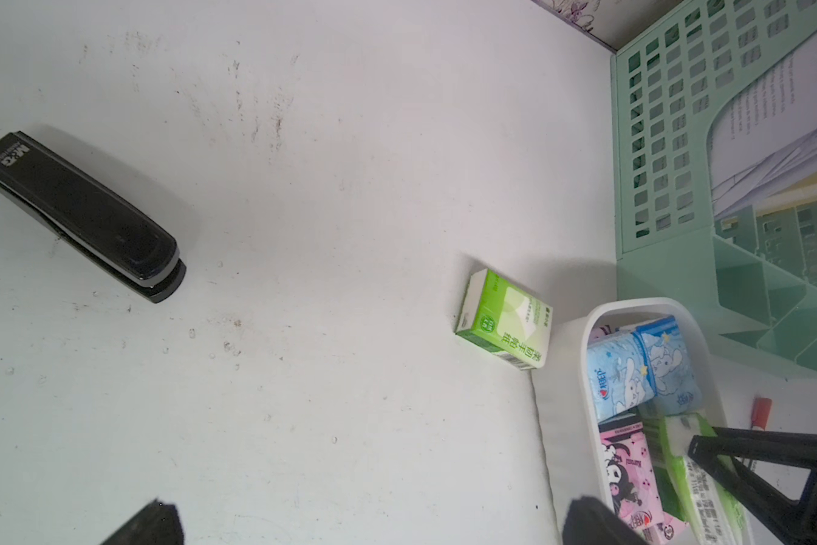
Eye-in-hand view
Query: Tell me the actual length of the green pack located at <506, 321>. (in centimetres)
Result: 7.7
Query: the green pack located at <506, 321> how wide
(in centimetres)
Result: 5.4
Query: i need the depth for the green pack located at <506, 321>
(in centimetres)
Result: 32.4
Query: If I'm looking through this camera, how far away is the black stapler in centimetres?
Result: 21.1
